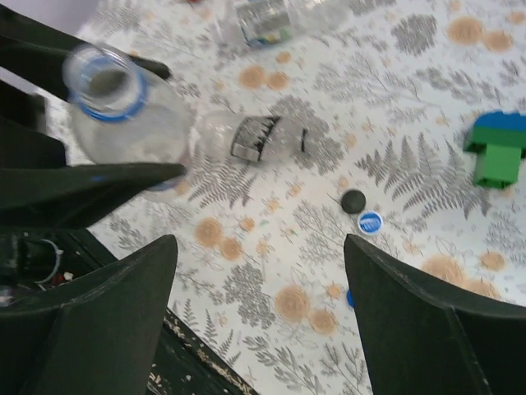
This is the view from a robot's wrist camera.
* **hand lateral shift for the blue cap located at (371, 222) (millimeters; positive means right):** 126
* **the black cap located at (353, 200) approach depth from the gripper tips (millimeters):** 172
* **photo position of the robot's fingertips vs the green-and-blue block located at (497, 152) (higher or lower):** lower
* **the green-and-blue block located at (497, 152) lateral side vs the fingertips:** right
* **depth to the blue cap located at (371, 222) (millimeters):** 376
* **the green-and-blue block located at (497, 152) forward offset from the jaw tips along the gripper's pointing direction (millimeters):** 179
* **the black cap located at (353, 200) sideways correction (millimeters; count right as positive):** 110
